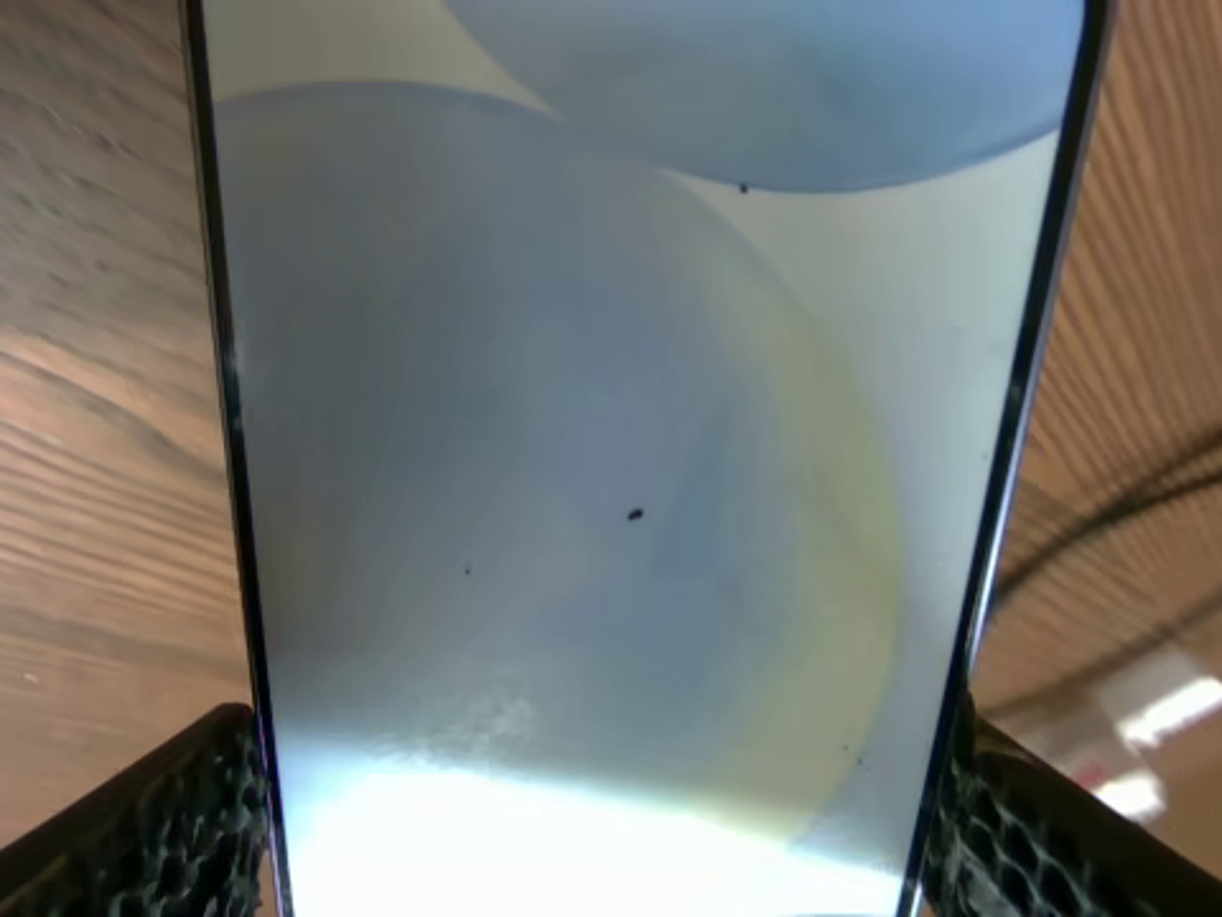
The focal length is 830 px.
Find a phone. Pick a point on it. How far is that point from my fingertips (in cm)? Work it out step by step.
Where the fingertips would meet: at (605, 752), depth ≈ 9.5 cm
Phone: at (637, 240), depth ≈ 7.5 cm
Ahead = object depth - fingertip depth = 7.5 - 9.5 = -2.0 cm
Right of the fingertips ≈ 0.3 cm
Down from the fingertips ≈ -5.4 cm
Straight-line distance = √(ahead² + right² + down²) = √((-2.0)² + 0.3² + (-5.4)²) = 5.8 cm
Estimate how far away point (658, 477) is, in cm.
8.1
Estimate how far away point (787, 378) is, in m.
0.077
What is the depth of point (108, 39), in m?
0.117
